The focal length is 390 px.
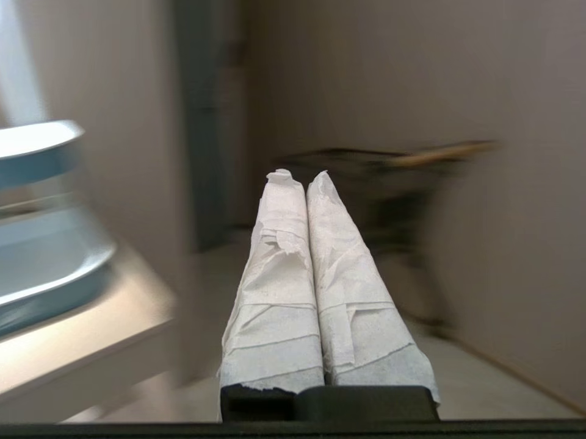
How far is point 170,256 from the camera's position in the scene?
1387 millimetres

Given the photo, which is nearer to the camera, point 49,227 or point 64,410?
point 64,410

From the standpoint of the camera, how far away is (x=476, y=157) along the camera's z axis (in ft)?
5.046

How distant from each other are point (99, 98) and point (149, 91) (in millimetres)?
149

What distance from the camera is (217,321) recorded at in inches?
76.51

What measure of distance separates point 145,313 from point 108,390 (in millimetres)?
127

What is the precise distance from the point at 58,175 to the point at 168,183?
62.8 centimetres

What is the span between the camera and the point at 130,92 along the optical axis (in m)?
1.147

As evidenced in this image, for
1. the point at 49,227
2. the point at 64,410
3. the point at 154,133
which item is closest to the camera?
the point at 64,410

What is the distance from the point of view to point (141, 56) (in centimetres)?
113.9

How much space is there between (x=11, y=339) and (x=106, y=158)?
27.40 inches

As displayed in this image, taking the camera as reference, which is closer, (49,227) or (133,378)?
(133,378)

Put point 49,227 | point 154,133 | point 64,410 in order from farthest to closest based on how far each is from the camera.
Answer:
point 154,133, point 49,227, point 64,410

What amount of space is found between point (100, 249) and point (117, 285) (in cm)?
7.9

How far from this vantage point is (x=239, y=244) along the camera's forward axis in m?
2.609

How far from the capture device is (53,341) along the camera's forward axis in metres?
0.572

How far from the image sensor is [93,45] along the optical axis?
1.044 m

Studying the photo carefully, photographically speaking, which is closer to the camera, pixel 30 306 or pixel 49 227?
pixel 30 306

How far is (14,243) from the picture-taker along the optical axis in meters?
0.828

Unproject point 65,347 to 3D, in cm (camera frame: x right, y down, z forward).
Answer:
(-33.6, 18.8, 56.3)

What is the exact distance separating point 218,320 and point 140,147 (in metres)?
1.025

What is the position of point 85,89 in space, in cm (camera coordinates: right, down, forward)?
(-57.6, -35.9, 106.5)

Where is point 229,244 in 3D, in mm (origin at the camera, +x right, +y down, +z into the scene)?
(-422, 164, 2609)
